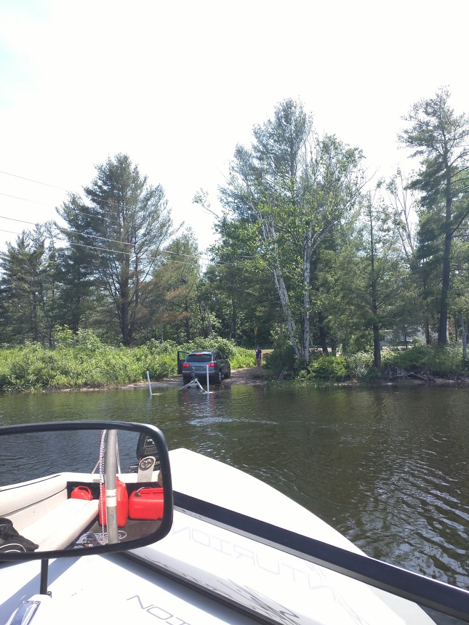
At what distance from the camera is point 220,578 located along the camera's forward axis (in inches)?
79.3

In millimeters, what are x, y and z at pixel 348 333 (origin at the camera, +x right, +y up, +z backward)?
(5784, -1066, -23484)

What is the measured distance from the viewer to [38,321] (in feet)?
153

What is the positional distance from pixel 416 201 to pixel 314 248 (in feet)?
47.1

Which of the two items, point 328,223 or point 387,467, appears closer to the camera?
point 387,467

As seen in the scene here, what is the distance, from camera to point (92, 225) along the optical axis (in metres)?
36.7

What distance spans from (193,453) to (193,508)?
1540 millimetres

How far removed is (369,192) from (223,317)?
1309 inches

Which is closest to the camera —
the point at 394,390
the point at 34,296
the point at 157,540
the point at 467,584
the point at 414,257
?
the point at 157,540

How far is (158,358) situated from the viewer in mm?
27453

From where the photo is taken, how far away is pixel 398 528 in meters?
5.32

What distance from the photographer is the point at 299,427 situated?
11.1 metres

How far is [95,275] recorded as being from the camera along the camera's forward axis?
3812 cm

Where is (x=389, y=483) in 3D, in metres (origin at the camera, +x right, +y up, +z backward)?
(2.27, -2.52, -6.82)

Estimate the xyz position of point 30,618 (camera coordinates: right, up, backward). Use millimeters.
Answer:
(-681, -1023, -1552)

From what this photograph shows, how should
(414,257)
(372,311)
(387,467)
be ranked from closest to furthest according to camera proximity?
1. (387,467)
2. (372,311)
3. (414,257)

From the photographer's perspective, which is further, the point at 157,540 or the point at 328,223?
the point at 328,223

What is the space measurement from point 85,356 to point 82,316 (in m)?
15.3

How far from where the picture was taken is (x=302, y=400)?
647 inches

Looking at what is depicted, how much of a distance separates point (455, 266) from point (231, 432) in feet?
72.2

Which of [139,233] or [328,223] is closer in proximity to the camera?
[328,223]

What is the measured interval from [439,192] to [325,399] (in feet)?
51.4

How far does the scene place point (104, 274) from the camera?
124 feet
